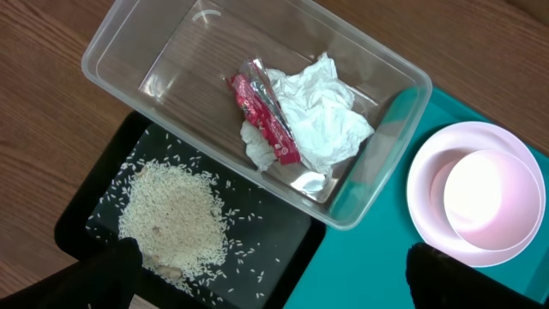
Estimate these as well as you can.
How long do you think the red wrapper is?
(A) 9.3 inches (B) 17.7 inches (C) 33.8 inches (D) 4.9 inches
D
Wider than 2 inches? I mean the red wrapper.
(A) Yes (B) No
B
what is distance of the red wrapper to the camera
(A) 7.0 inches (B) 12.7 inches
B
